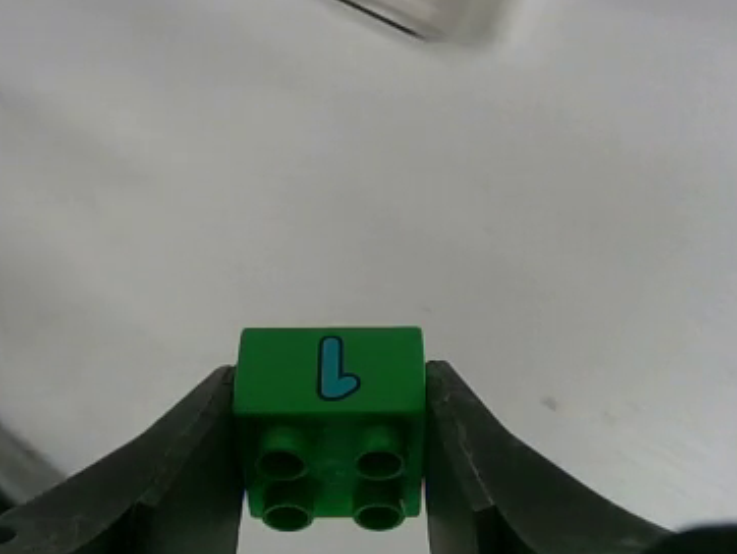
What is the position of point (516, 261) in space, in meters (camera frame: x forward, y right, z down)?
(0.347, 0.063, -0.007)

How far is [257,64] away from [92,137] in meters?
0.12

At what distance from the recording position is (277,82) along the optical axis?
0.39 meters

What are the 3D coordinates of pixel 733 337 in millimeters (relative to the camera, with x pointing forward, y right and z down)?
(312, 142, 23)

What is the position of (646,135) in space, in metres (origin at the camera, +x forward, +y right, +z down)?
(0.315, 0.109, -0.055)

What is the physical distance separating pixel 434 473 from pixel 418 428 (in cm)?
1.3

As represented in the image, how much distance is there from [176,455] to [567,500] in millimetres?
47

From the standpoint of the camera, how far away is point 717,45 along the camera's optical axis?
0.30 meters

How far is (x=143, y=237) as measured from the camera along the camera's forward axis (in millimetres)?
441

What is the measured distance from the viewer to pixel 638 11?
0.31 metres

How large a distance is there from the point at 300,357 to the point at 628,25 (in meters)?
0.24

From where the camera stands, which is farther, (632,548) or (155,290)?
(155,290)

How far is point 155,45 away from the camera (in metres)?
0.42

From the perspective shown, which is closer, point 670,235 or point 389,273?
point 670,235

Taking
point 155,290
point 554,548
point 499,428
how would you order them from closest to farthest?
1. point 554,548
2. point 499,428
3. point 155,290

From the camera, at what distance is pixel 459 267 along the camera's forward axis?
360 mm

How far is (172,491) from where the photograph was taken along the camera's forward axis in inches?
3.50

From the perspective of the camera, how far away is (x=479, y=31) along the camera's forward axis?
33.8 centimetres

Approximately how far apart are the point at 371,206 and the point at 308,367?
0.809 feet

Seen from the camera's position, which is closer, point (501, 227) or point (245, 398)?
point (245, 398)

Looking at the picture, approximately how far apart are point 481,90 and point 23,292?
0.31 m

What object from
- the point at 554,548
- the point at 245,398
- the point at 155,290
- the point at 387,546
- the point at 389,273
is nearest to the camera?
the point at 554,548

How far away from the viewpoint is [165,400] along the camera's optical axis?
453mm
